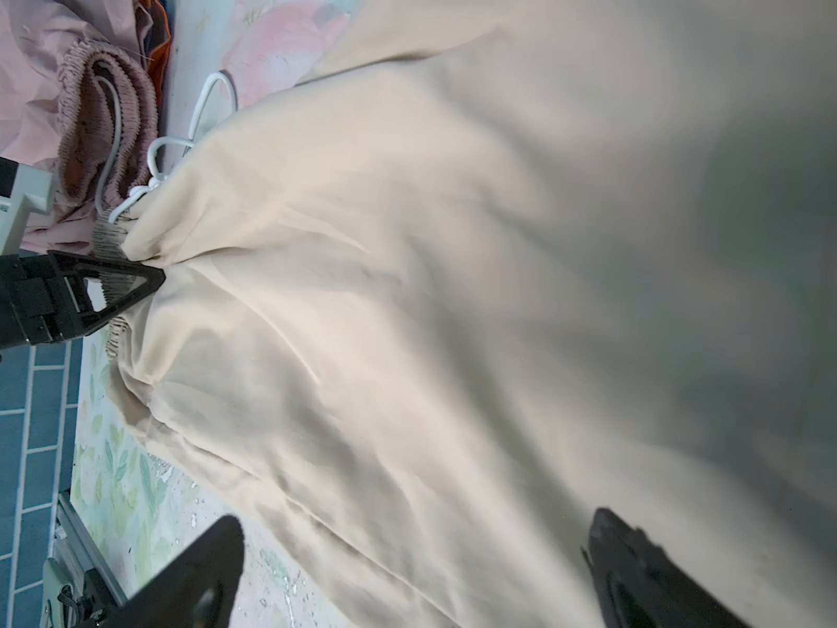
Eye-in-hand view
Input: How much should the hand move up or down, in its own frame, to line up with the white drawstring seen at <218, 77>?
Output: up by 132 millimetres
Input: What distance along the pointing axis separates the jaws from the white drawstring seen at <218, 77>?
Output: roughly 318 millimetres
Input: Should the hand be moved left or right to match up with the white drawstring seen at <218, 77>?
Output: left
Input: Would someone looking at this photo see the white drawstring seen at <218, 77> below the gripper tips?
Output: no
